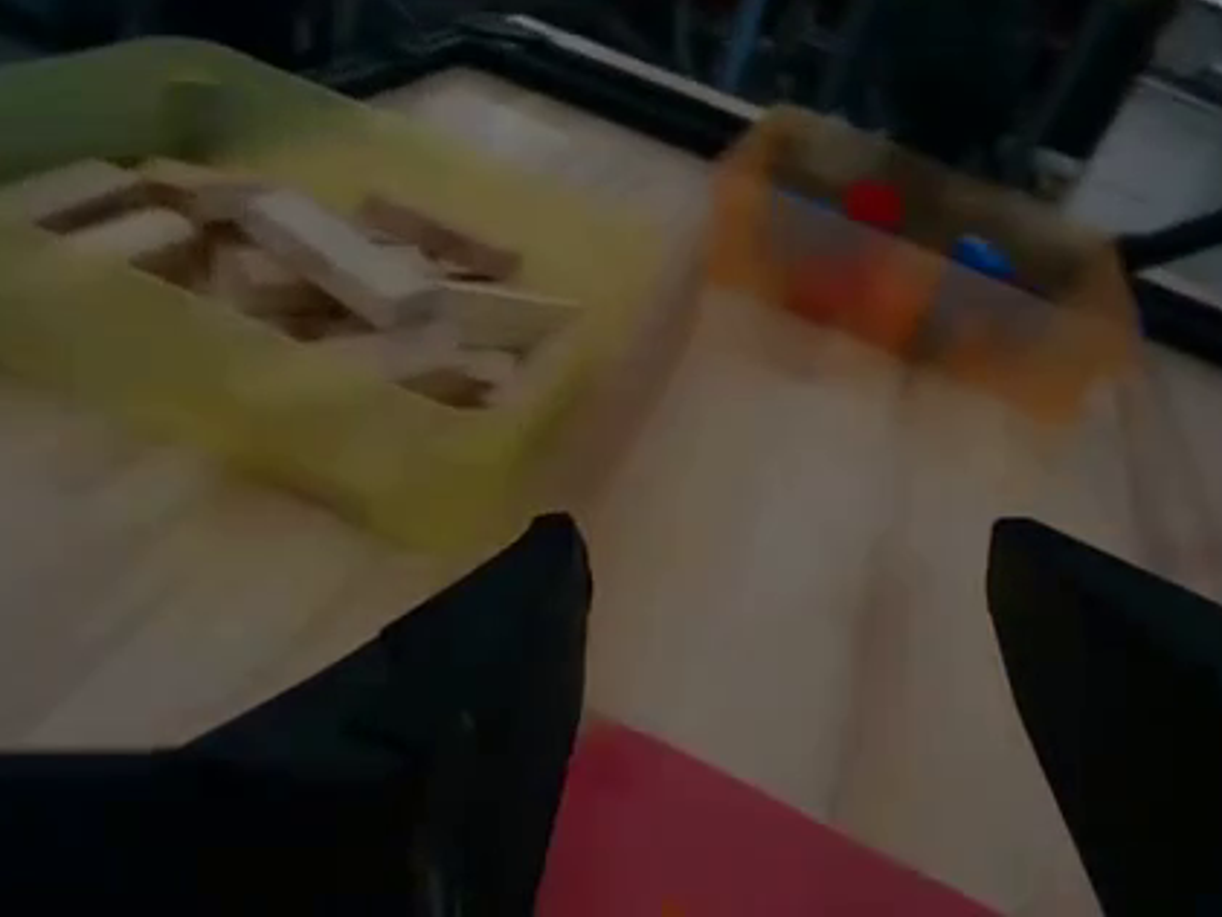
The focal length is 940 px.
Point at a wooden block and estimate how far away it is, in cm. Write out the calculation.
Location: (375, 277)
Opposite edges: (255, 195), (429, 311)
Apparent size = sqrt((429 - 255)**2 + (311 - 195)**2) = 209 px
Physical size ~ 8.2 cm
Distance = focal length * physical size / apparent size = 940 * 8.2 / 209 = 36.9 cm
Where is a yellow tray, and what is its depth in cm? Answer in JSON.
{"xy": [422, 465], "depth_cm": 30.0}
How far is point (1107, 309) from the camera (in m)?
0.582
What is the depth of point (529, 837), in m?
0.083
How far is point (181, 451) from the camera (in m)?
0.326
